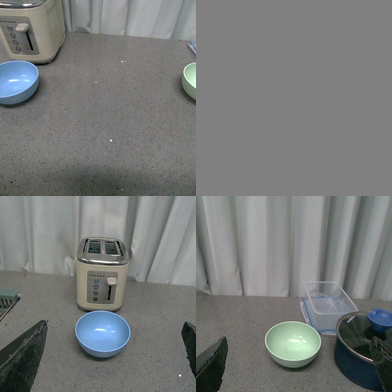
> Specify the displacement of the fingertips to the lidded pot @ (357, 366), resolved along the gripper's left-right, up-down and forward-back axes.
[A] 5.7 inches to the left, then 8.5 inches up, then 6.2 inches forward
[B] 5.7 inches to the left, then 8.5 inches down, then 6.2 inches forward
[C] 5.7 inches to the right, then 8.5 inches up, then 6.2 inches forward
[D] 5.7 inches to the right, then 8.5 inches down, then 6.2 inches forward
[D]
